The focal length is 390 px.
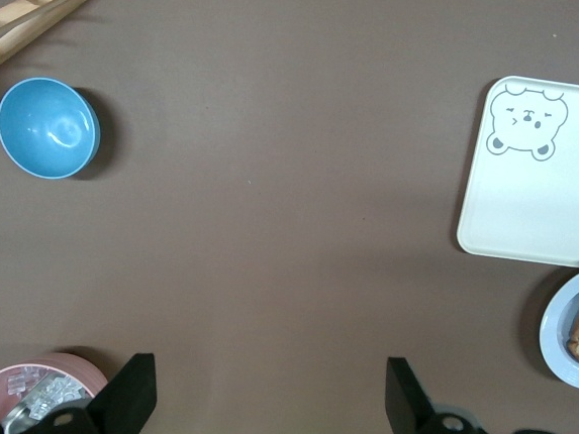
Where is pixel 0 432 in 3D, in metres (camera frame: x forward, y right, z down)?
(0.106, -0.079, 0.059)

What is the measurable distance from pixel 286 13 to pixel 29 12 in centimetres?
33.9

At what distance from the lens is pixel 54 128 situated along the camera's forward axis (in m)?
0.58

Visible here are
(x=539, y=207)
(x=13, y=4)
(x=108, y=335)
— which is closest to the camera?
(x=13, y=4)

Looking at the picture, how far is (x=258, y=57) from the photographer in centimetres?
56.8

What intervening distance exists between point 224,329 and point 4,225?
0.38 meters

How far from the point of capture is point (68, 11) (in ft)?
1.84

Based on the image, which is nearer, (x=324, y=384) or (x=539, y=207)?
(x=539, y=207)

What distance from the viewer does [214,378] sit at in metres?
0.66

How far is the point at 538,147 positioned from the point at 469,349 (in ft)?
1.11

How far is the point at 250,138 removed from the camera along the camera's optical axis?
588mm

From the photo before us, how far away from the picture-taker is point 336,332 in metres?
0.64

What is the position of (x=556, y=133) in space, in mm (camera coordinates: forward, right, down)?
(574, 396, -124)

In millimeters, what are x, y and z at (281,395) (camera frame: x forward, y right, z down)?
(660, -14, 306)

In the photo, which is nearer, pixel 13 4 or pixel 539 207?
pixel 13 4

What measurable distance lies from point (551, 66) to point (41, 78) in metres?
0.71

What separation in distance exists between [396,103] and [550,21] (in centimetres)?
23.9

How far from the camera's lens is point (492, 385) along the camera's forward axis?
2.131ft

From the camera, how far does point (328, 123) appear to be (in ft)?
1.91

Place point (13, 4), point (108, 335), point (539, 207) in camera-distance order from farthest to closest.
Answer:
point (108, 335), point (539, 207), point (13, 4)

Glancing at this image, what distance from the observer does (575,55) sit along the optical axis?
21.93 inches

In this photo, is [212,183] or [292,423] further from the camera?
[292,423]

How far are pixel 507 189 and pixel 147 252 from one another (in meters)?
0.57
